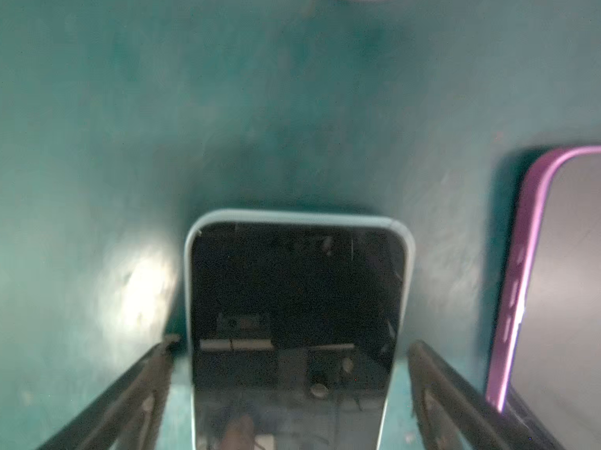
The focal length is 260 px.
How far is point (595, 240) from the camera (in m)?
0.094
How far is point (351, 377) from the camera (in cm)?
9.5
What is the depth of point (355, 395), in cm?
9.6
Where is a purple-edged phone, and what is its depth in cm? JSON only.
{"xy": [593, 285], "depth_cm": 9.8}
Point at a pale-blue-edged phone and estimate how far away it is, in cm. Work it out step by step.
Pixel: (296, 290)
Edges: (186, 329), (400, 329)
Size in the image = 400 - 186 = 214 px
Real size: about 7.2 cm
Distance from the camera = focal length * real size / size in the image = 260 * 7.2 / 214 = 8.7 cm
